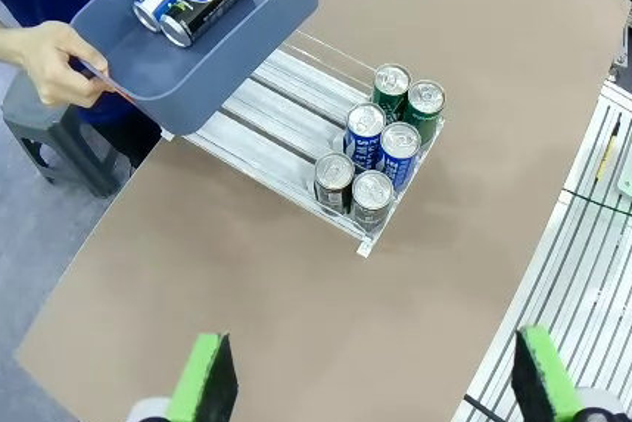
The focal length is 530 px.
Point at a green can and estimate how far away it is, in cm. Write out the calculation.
Pixel: (426, 95)
Edges: (406, 107), (440, 116)
Size in the image = √((440 − 406)² + (116 − 107)²) = 35 px
Actual size ≈ 4.7 cm
Depth = focal length × actual size / size in the image = 530 × 4.7 / 35 = 71.2 cm
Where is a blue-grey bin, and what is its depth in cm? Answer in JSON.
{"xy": [181, 84], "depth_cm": 50.7}
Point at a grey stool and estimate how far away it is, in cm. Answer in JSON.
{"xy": [37, 124], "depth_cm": 129.9}
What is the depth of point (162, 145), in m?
0.799
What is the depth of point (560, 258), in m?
0.915
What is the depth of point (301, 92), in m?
0.846
